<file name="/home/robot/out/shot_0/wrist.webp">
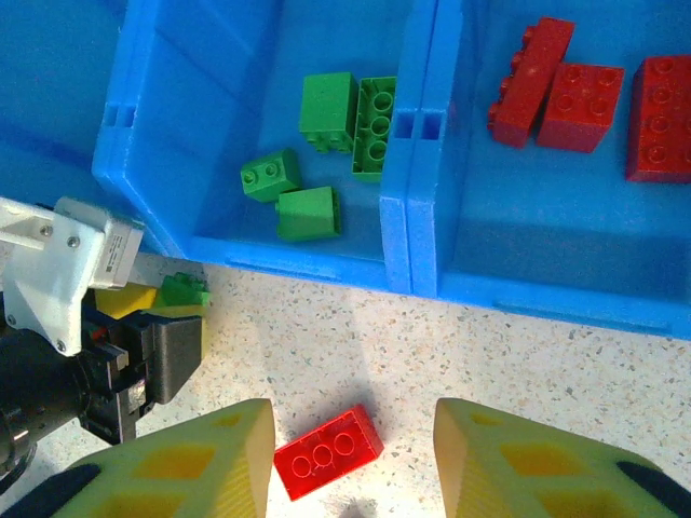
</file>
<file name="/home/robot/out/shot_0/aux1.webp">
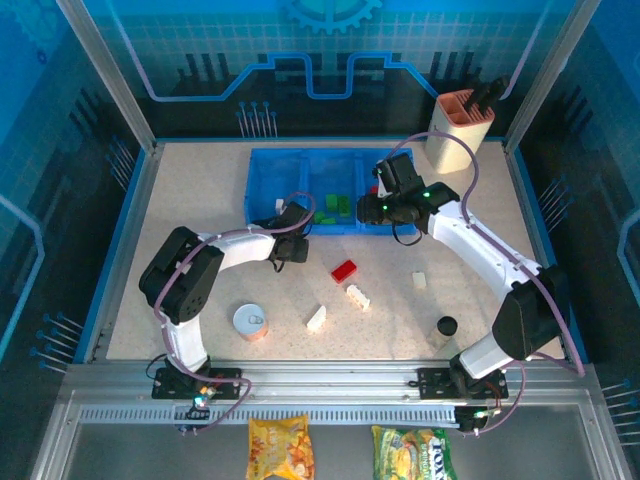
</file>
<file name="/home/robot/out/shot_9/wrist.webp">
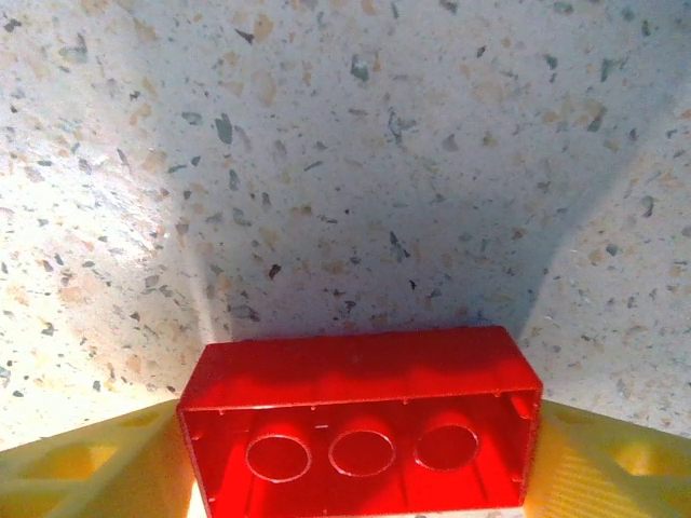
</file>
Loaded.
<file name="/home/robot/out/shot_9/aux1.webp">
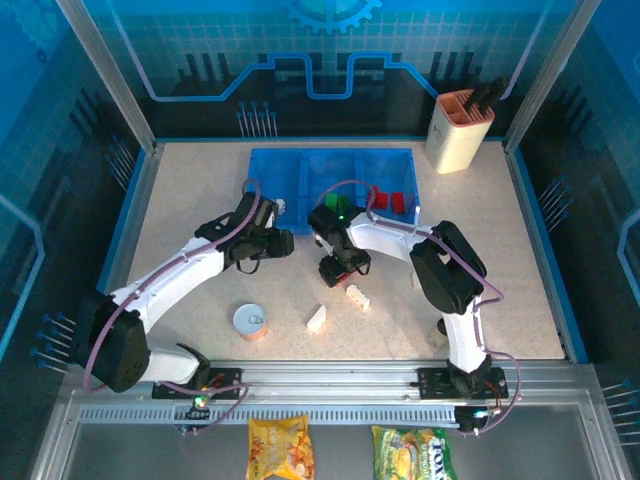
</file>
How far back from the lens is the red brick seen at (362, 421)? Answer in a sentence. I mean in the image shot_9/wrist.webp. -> The distance from the camera to the red brick seen at (362, 421) is 79 millimeters.
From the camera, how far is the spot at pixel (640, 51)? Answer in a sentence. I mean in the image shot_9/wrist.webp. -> In camera coordinates, the spot at pixel (640, 51) has a depth of 73 millimeters.
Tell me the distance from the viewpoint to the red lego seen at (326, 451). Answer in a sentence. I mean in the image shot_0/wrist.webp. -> The distance between the lens and the red lego seen at (326, 451) is 256 millimeters.
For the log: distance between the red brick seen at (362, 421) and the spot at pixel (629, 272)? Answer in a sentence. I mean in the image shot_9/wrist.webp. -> distance from the red brick seen at (362, 421) to the spot at pixel (629, 272) is roughly 66 millimeters
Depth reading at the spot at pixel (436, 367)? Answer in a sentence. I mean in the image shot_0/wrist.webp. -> The spot at pixel (436, 367) appears at a camera distance of 263 millimeters.
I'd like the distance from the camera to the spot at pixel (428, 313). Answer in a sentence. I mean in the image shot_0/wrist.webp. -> The spot at pixel (428, 313) has a depth from the camera of 268 millimeters.
